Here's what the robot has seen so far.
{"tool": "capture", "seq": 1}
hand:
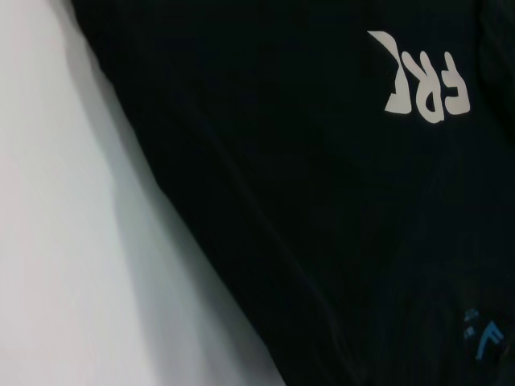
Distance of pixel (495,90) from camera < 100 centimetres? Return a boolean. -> True
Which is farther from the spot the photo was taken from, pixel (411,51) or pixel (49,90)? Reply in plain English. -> Farther: pixel (411,51)
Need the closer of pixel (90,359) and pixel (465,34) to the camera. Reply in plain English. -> Looks like pixel (90,359).
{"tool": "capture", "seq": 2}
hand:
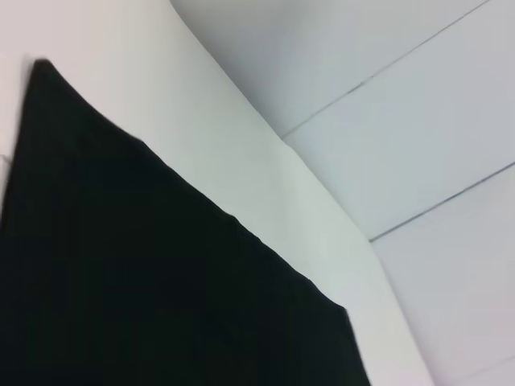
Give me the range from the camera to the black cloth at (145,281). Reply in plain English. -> Its depth is about 34 centimetres.
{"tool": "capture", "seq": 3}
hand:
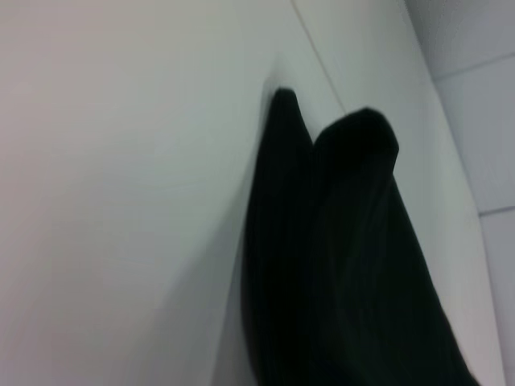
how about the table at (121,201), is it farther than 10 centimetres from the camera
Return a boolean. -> True
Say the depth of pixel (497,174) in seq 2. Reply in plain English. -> 105 centimetres from the camera.
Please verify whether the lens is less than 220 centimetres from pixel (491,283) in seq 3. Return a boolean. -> True
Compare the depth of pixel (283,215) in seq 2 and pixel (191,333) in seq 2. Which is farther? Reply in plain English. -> pixel (283,215) in seq 2
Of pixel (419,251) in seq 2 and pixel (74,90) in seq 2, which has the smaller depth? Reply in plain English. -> Closer: pixel (74,90) in seq 2
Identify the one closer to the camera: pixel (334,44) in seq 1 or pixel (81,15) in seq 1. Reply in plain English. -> Pixel (81,15) in seq 1, I think.
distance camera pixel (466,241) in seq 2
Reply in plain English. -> It's roughly 103 centimetres from the lens.
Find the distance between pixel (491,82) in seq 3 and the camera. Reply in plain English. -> 97 centimetres or so.
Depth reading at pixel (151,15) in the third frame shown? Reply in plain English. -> That's 20 centimetres.
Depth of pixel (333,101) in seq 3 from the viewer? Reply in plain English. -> About 38 centimetres from the camera.
